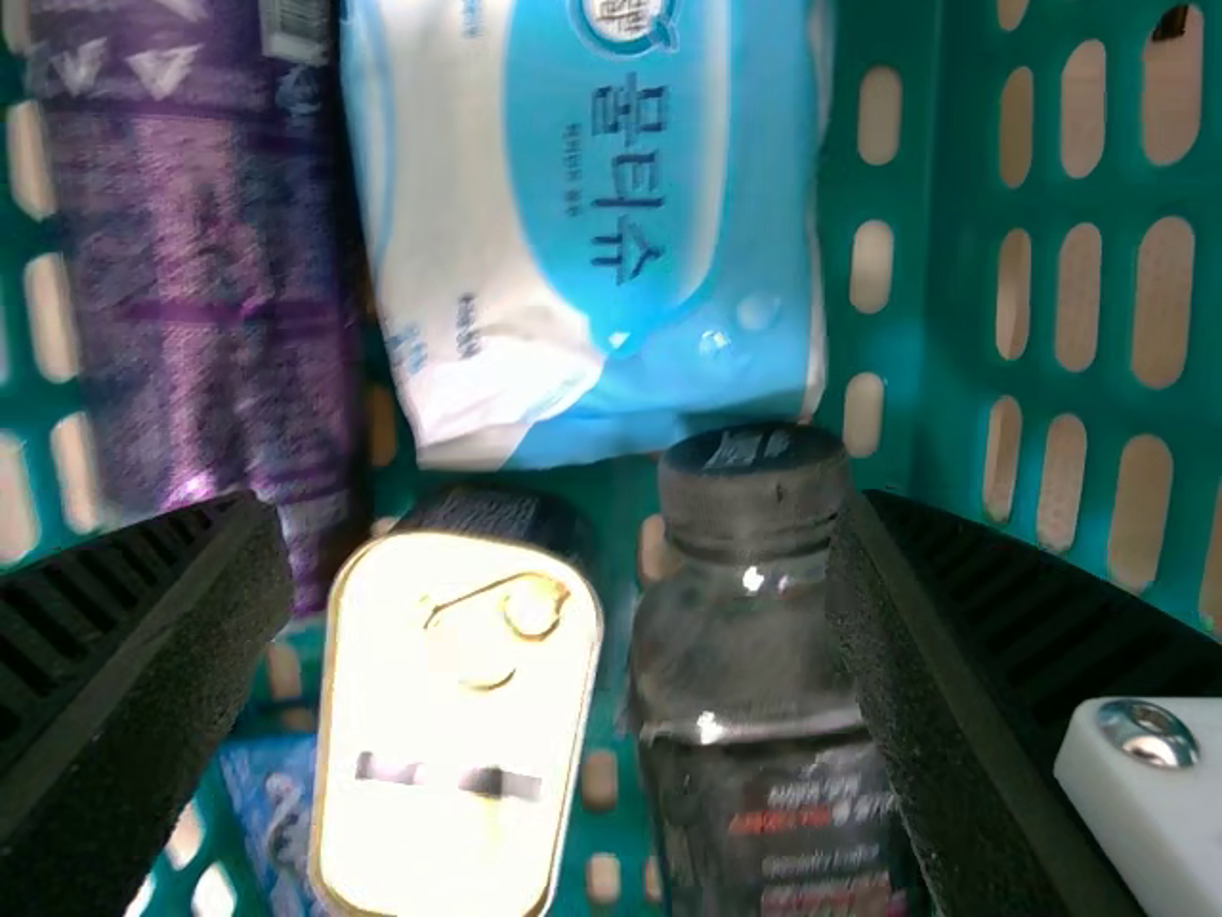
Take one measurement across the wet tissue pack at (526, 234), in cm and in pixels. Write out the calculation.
Actual span: about 9.2 cm
Edges: (367, 234), (814, 234)
Apparent span = 814 - 367 = 447 px
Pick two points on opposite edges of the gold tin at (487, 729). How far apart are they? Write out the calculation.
Actual span: about 5.9 cm
Edges: (322, 717), (581, 737)
Apparent span = sqrt((581 - 322)^2 + (737 - 717)^2) = 260 px
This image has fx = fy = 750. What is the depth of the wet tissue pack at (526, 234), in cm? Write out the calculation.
Distance = focal length * actual span / apparent span = 750 * 9.2 / 447 = 15.4 cm
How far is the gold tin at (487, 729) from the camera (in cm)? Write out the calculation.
Distance = focal length * actual span / apparent span = 750 * 5.9 / 260 = 17.0 cm
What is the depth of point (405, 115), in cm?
14.8
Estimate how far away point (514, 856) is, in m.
0.18
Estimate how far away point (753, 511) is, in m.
0.15
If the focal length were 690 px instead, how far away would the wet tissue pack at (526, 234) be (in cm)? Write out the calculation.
Distance = focal length * actual span / apparent span = 690 * 9.2 / 447 = 14.2 cm
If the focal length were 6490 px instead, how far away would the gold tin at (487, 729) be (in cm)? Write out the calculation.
Distance = focal length * actual span / apparent span = 6490 * 5.9 / 260 = 147.3 cm
